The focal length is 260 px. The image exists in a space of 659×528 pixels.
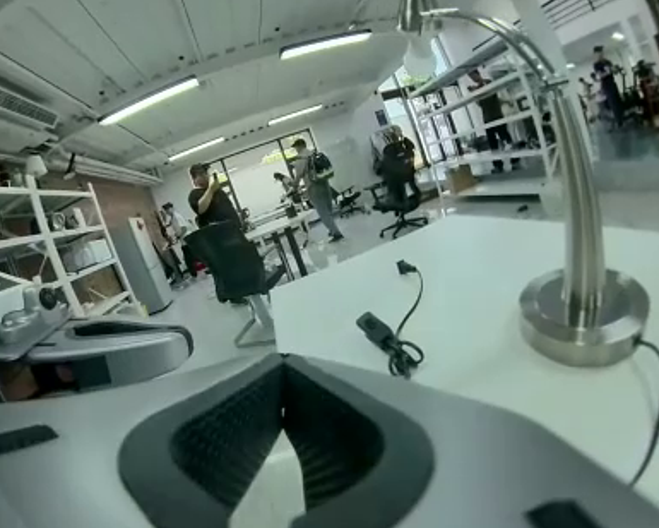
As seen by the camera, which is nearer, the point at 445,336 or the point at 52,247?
the point at 445,336

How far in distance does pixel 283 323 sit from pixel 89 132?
4080mm

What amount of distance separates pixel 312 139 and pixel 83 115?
3.718 meters

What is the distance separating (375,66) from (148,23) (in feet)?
13.492

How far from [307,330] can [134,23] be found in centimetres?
270.3

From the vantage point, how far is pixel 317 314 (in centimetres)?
48.4

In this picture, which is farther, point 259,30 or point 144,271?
point 144,271

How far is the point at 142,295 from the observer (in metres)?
3.308

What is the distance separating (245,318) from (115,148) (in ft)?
12.141

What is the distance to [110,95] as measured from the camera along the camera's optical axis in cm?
192.0

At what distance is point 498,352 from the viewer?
260 millimetres

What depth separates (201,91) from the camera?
2.848 m

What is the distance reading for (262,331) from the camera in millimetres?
2139

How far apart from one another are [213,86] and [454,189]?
3.800 meters

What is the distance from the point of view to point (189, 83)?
2016 mm

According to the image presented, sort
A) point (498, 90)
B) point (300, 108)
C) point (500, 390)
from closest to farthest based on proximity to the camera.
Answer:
point (500, 390) < point (498, 90) < point (300, 108)

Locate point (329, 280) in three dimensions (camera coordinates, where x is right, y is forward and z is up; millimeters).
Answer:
(1, 630, -39)

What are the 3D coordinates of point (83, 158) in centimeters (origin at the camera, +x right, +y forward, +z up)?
(-324.9, 231.2, 133.8)

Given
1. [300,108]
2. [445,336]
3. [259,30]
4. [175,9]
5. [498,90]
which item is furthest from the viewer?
[300,108]

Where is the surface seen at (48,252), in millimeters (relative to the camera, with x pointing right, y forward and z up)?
(-2292, 1398, 13)

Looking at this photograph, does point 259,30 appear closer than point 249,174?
Yes

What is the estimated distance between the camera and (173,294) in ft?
13.297

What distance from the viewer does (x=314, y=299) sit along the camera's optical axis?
55.4 cm
